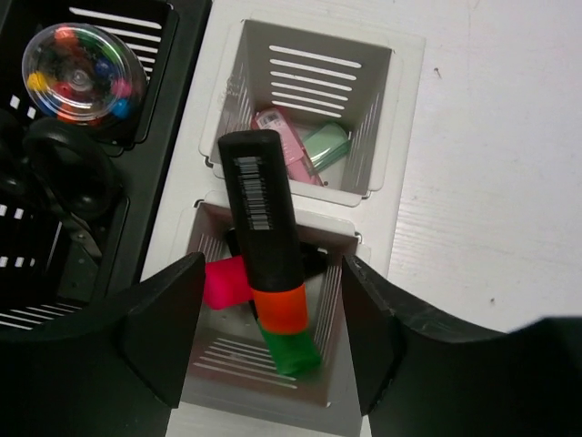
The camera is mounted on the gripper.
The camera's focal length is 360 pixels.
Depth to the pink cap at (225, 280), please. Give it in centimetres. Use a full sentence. The image puts the pink cap at (225, 280) at a depth of 16.8 cm.
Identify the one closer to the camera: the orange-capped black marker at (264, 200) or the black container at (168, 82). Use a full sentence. Of the black container at (168, 82) and the orange-capped black marker at (264, 200), the one nearer the lens is the orange-capped black marker.
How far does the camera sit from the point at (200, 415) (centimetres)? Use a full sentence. Relative to the camera, the point at (200, 415) sits at a depth of 27.0 cm.
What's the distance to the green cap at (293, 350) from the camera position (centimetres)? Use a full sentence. The camera is separated from the green cap at (293, 350) by 17.0 cm.
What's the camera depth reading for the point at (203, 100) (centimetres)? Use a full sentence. In this image, the depth of the point at (203, 100) is roughly 16.9 cm.
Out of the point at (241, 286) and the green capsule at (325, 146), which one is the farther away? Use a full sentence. Comparing the green capsule at (325, 146) and the point at (241, 286), the more distant object is the green capsule at (325, 146).
